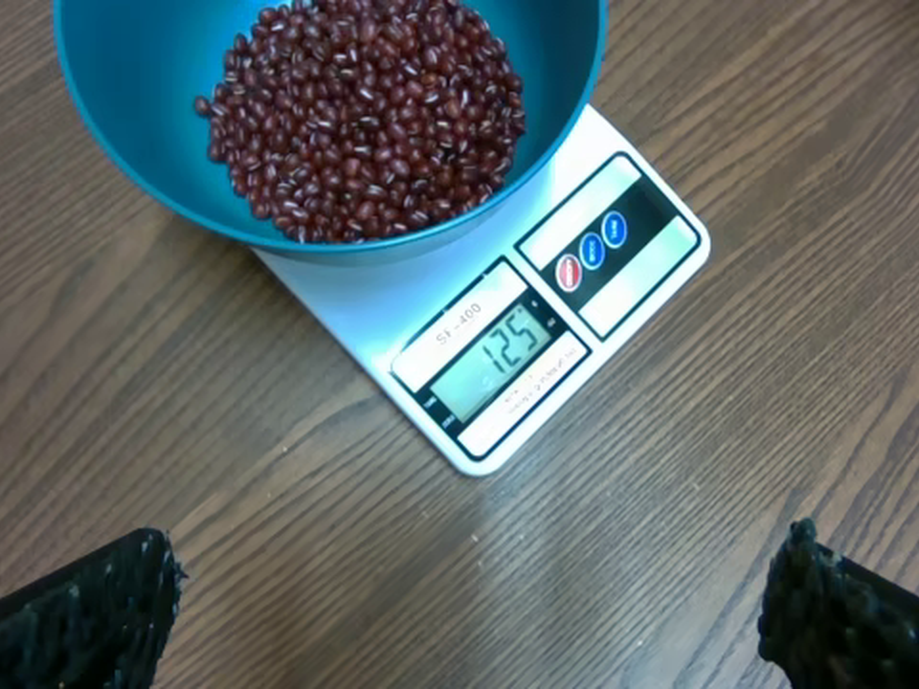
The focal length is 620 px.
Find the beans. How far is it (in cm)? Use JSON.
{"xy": [368, 104], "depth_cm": 23.4}
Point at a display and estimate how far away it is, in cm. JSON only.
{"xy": [498, 355], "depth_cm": 25.9}
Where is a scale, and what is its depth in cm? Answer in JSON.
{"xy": [632, 251], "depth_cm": 27.2}
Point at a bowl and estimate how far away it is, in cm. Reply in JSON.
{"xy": [156, 115], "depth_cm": 21.8}
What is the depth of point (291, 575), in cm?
25.3
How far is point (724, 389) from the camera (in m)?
0.280
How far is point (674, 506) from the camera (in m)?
0.269
